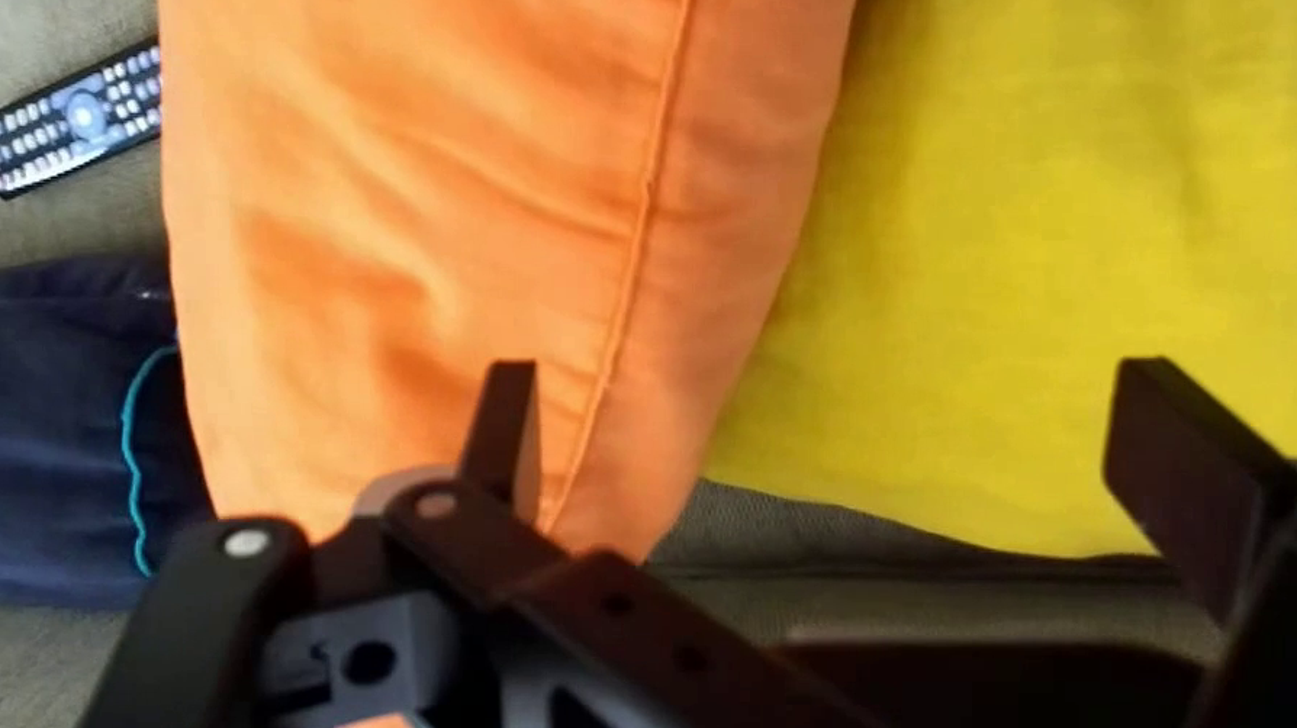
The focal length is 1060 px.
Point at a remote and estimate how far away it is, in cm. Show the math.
Pixel: (60, 131)
Edges: (58, 82), (95, 161)
Span in pixels = sqrt((95 - 58)^2 + (161 - 82)^2) = 87 px
Actual span: about 4.7 cm
Distance = focal length * actual span / span in pixels = 1060 * 4.7 / 87 = 57.3 cm
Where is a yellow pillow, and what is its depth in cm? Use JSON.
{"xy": [1168, 148], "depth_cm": 27.6}
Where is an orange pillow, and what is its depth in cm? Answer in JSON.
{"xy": [504, 36], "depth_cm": 23.6}
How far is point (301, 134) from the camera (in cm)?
27.5
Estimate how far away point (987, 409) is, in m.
0.321
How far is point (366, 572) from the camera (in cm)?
11.2
